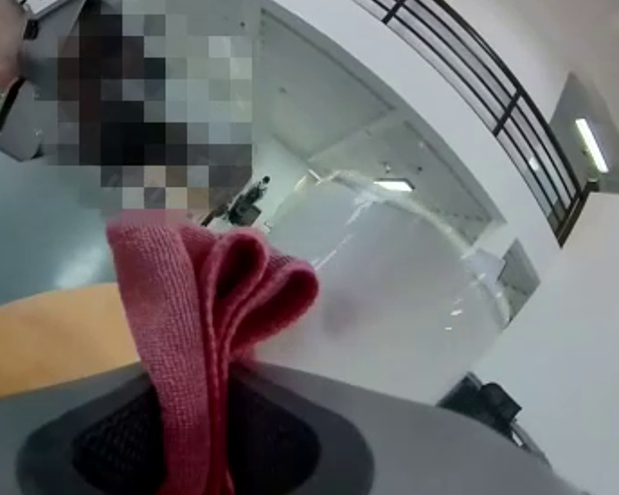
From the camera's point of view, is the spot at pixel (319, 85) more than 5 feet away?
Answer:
Yes
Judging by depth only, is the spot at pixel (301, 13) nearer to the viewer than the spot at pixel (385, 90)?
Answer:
Yes
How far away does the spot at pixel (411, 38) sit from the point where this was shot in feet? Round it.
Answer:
Approximately 8 feet
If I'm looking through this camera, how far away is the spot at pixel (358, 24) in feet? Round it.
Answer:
Approximately 7 feet
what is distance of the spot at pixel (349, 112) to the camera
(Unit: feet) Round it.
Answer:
Approximately 12 feet
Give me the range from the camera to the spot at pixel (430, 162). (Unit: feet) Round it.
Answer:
Approximately 11 feet
